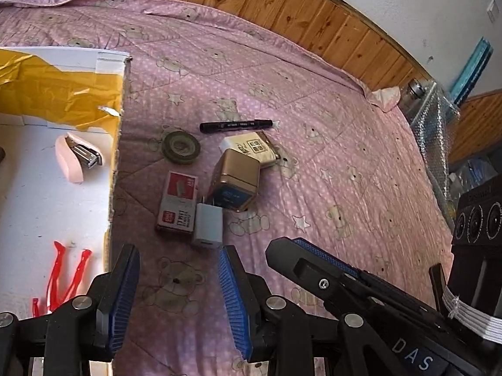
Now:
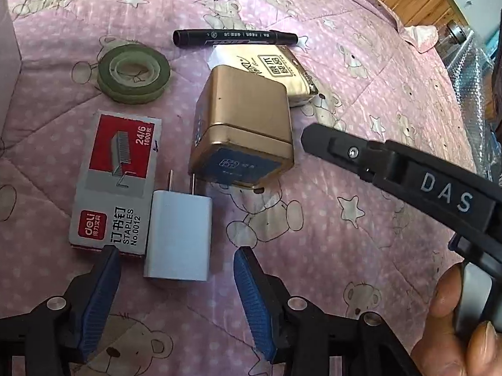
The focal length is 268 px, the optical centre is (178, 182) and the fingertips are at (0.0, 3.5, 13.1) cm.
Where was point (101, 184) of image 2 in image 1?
[172, 200]
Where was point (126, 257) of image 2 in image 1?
[183, 233]
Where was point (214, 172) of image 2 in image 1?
[222, 197]
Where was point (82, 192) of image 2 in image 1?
[164, 203]
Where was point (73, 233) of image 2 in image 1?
[160, 220]
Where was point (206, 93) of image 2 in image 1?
[219, 164]
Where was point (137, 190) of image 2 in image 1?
[189, 204]
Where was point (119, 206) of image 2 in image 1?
[181, 210]
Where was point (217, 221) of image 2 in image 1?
[225, 220]
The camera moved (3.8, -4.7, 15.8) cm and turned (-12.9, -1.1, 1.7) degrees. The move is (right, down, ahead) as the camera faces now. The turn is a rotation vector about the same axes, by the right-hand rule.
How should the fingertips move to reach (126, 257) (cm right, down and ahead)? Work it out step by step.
Match in image 1: (183, 233)
Lens distortion: small
With the camera's turn undone = (183, 233) rotated by (12.9, 1.1, -1.7) degrees = (189, 172)
Shift in y = 172 - 257 = -85 px
Pixels from centre = 172 - 182 = -10 px
Depth = (focal length * move down - pixels from centre * move ahead) / shift = (268 * (-4.7) - (-10) * 15.8) / (-85) = (-1259.6 - (-158)) / (-85) = -1101.6 / (-85) = 13.0 cm
Right of the camera ~ -2.6 cm
Down from the camera ~ 3.8 cm
Offset = (right, down, depth) - fingertips = (-2.6, 3.8, 13.0) - (0.0, 3.5, 13.1) = (-2.6, 0.3, -0.1) cm
If I closed now, would that point be between the fingertips? maybe
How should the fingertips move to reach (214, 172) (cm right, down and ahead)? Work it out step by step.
Match in image 1: (222, 197)
Lens distortion: small
With the camera's turn undone = (222, 197) rotated by (12.9, 1.1, -1.7) degrees = (227, 135)
Shift in y = 135 - 172 = -37 px
Pixels from centre = 135 - 182 = -47 px
Depth = (focal length * move down - pixels from centre * move ahead) / shift = (268 * (-4.7) - (-47) * 15.8) / (-37) = (-1259.6 - (-742.6)) / (-37) = -517 / (-37) = 14.0 cm
Right of the camera = (x - centre x) * depth / focal length = (214 - 178) * 14.0 / 268 = 1.9 cm
Down from the camera = (y - centre y) * depth / focal length = (172 - 182) * 14.0 / 268 = -0.5 cm
Offset = (right, down, depth) - fingertips = (1.9, -0.5, 14.0) - (0.0, 3.5, 13.1) = (1.9, -4.0, 0.9) cm
If I closed now, would that point be between the fingertips? no
